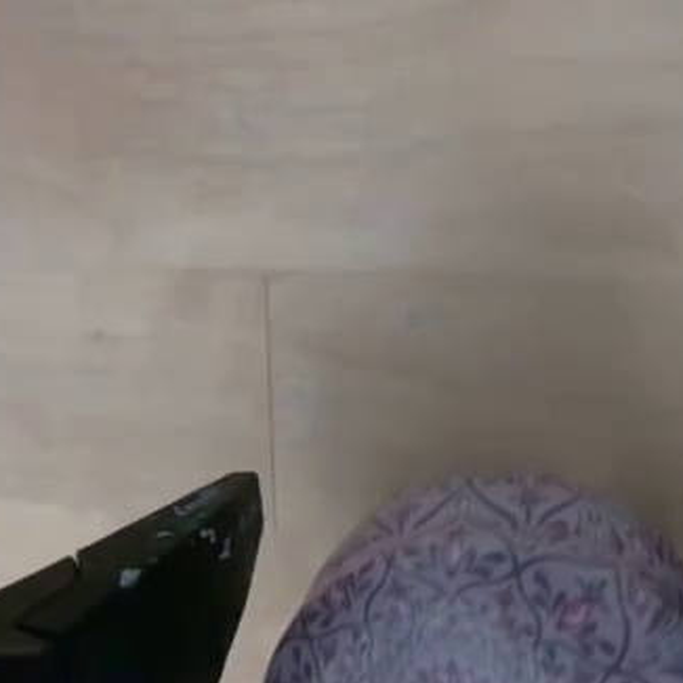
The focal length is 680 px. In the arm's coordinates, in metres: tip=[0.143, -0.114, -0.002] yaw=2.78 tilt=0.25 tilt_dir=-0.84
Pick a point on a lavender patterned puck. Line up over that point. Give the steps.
Lavender patterned puck: at (505, 618)
Going straight down, the gripper lands at: (478, 497)
Gap right in the picture ~ 0.007 m
Gap up in the picture ~ 0.003 m
Picture right, in the arm's axes = (cos(yaw), sin(yaw)) = (cos(2.78), sin(2.78)) = (-0.935, 0.354)
Picture up, in the arm's axes = (-sin(yaw), cos(yaw)) = (-0.354, -0.935)
Move = gap right * picture right + gap up * picture up = 0.007 * (-0.935, 0.354) + 0.003 * (-0.354, -0.935) = (-0.008, 0.000) m
Target = tip + move = (0.143, -0.114) + (-0.008, 0.000) = (0.135, -0.114) m
Length of the move = sqrt((-0.008)**2 + 0.000**2) = 0.008 m
Lined up to begin with (within 0.02 m)? 0.008 < 0.02, so yes
